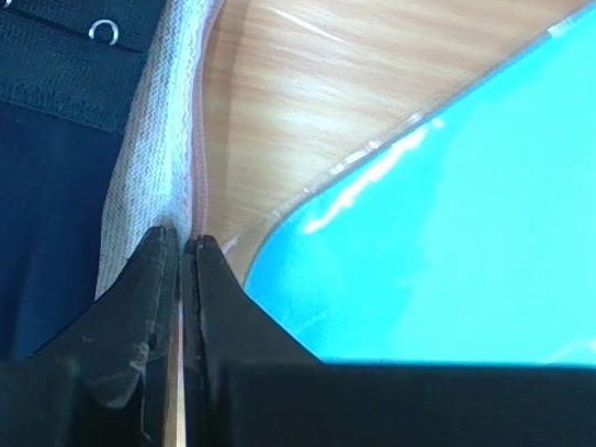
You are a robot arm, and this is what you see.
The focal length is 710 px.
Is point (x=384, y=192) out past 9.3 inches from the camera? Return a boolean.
False
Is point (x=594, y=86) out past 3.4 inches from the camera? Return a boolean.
True
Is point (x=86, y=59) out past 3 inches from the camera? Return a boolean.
True
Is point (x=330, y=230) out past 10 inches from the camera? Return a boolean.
False
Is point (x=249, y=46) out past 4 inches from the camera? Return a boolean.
True
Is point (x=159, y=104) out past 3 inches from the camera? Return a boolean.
True
